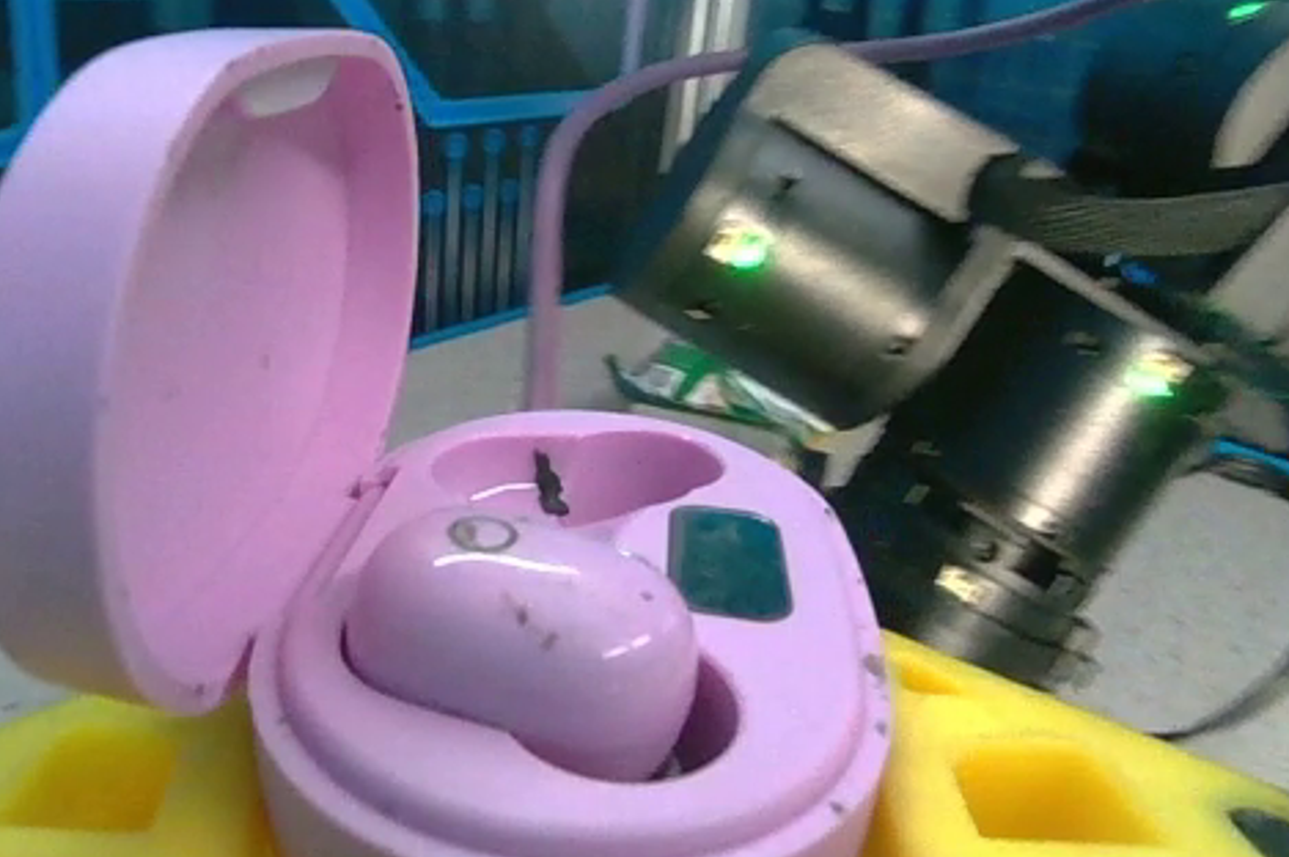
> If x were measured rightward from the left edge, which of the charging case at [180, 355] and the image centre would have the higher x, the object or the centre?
the centre
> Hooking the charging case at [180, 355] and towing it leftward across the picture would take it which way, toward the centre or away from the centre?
away from the centre
